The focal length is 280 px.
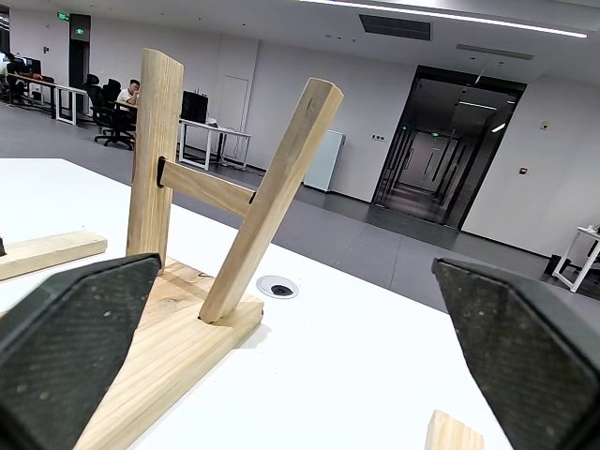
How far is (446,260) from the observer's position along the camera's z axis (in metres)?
0.086

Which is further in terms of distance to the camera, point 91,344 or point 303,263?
point 303,263

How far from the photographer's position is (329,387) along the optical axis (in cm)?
24.7

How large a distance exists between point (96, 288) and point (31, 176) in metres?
0.665

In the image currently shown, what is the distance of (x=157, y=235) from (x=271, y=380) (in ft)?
0.589

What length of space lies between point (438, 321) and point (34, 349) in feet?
1.482

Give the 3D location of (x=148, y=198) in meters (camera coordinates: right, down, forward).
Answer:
(-0.146, -0.043, 0.278)

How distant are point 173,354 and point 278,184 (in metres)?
0.149

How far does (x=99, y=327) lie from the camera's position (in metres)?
0.065

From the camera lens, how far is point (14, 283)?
0.267 m

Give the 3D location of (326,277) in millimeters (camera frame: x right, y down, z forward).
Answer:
(45, 57, 451)

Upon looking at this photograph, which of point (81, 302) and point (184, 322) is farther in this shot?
point (184, 322)

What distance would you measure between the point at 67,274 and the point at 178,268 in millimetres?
282

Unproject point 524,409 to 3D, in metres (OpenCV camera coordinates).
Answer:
(0.047, 0.034, 0.058)

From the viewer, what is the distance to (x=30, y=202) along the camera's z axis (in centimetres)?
43.2

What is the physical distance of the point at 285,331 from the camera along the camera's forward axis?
0.303 m

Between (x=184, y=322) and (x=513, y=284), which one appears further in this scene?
(x=184, y=322)

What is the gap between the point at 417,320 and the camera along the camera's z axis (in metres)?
0.399

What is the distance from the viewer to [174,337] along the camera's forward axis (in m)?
0.227

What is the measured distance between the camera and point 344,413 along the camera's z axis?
22.6cm

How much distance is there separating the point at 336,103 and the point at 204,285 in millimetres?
221

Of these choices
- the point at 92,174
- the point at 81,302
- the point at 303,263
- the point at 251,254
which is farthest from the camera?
the point at 92,174

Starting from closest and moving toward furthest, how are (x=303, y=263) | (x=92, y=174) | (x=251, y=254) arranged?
(x=251, y=254) < (x=303, y=263) < (x=92, y=174)
